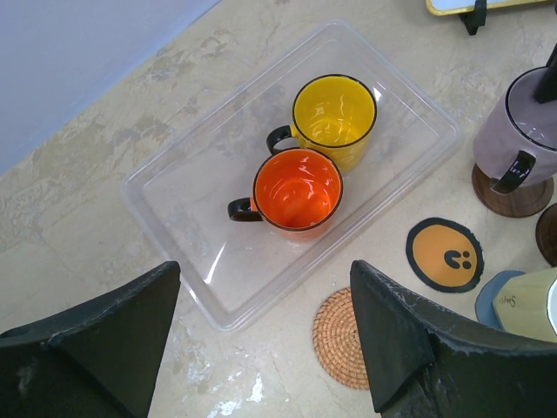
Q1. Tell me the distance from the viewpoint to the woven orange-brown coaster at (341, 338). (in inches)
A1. Around 14.8 inches.

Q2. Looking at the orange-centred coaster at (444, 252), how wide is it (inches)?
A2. Just about 3.4 inches.

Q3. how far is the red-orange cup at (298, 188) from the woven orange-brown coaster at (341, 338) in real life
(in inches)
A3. They're about 7.0 inches apart.

